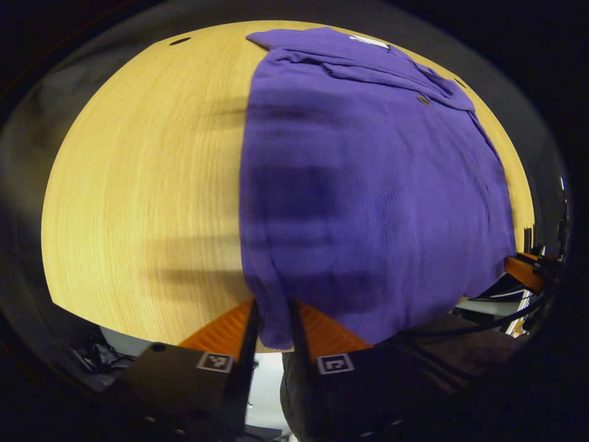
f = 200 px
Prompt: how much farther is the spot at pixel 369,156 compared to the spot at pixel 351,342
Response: The camera's distance to the spot at pixel 369,156 is greater than its distance to the spot at pixel 351,342 by 7.7 centimeters.

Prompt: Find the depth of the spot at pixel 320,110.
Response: From where the picture was taken, the spot at pixel 320,110 is about 15.3 centimeters away.

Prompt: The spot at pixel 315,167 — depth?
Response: Looking through the camera, the spot at pixel 315,167 is about 14.4 centimeters away.

